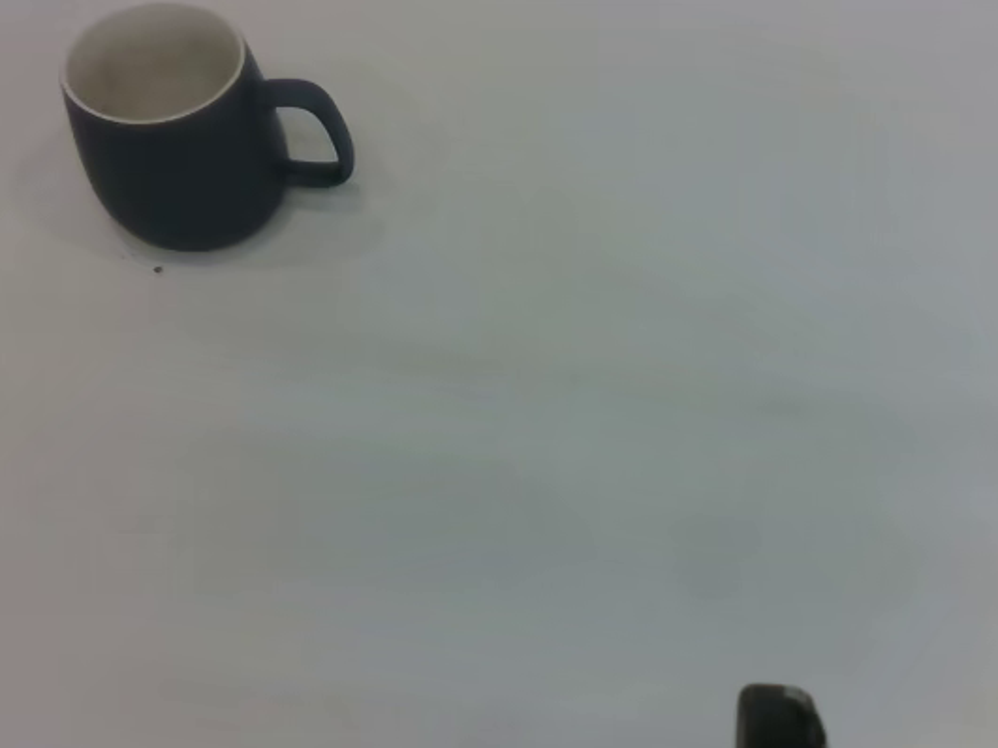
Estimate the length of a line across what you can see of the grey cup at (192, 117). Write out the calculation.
Physical size ~ 9.9 cm
Opposite edges: (88, 179), (262, 77)
Size in pixels = sqrt((262 - 88)**2 + (179 - 77)**2) = 202 px
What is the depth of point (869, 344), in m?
0.563
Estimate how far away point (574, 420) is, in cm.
53.8
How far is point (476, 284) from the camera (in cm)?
57.3
